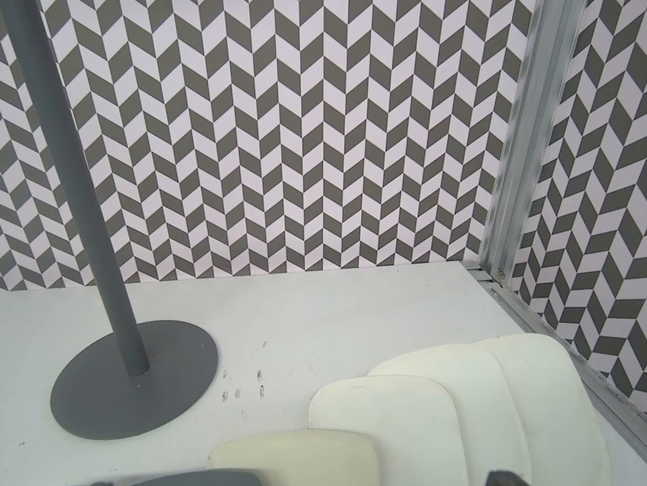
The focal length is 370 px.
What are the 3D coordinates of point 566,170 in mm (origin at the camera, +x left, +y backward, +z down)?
(-246, -437, -67)

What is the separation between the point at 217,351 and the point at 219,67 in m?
0.275

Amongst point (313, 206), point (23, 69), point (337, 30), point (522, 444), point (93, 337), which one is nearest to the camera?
point (23, 69)

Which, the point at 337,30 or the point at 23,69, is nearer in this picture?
the point at 23,69

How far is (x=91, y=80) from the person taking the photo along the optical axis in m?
0.371

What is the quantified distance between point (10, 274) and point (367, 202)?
0.476m

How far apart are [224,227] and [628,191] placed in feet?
1.301

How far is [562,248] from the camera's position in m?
0.443

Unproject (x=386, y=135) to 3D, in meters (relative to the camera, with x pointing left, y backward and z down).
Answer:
(-0.067, -0.451, -0.112)

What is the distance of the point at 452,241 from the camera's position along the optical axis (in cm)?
51.6

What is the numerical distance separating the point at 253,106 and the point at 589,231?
360 mm

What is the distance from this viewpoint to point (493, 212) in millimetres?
504

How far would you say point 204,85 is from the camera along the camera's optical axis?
395 millimetres

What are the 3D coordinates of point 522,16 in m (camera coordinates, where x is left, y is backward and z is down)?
(-0.192, -0.426, -0.208)

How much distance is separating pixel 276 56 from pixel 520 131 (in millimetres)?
282

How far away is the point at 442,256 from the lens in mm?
522

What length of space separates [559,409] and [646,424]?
141 mm

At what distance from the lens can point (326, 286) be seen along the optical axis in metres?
0.452

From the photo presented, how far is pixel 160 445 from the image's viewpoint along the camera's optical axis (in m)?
0.240

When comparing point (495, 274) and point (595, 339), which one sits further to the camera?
point (495, 274)

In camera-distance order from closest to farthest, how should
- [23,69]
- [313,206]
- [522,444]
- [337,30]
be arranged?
1. [23,69]
2. [522,444]
3. [337,30]
4. [313,206]

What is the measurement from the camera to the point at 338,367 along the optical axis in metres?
0.323

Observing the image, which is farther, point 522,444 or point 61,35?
point 61,35
